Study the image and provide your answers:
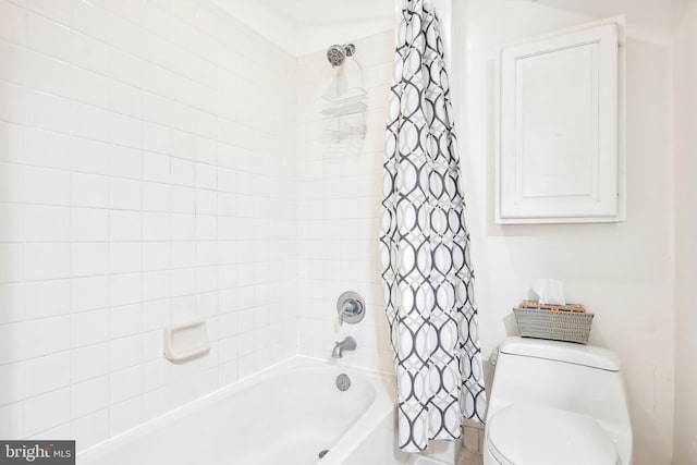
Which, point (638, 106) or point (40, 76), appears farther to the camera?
point (638, 106)

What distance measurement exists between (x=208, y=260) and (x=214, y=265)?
35mm

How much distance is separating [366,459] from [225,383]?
72cm

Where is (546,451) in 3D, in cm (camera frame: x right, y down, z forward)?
(63, 70, 115)

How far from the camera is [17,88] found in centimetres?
102

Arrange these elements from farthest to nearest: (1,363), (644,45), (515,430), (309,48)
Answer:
(309,48), (644,45), (515,430), (1,363)

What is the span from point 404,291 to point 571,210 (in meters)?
0.83

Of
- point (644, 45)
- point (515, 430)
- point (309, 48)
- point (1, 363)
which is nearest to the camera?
point (1, 363)

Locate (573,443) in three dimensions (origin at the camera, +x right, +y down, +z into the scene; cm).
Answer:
(74, 69, 118)

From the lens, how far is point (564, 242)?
168cm

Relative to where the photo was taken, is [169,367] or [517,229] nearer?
[169,367]

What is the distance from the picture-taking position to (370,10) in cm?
196

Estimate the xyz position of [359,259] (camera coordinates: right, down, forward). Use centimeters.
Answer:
(6, 15, 197)

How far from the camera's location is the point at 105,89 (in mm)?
1210

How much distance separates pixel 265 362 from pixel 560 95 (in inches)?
75.1

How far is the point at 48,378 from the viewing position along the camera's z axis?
1.08 meters

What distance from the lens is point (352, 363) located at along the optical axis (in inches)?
78.1

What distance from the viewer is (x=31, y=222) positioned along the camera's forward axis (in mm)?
1048

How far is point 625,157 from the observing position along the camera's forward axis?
154 cm

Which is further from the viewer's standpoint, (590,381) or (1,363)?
(590,381)

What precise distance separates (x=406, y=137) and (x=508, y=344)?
0.99 metres

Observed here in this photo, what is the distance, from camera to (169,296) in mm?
1414

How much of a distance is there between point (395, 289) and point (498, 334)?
630 millimetres
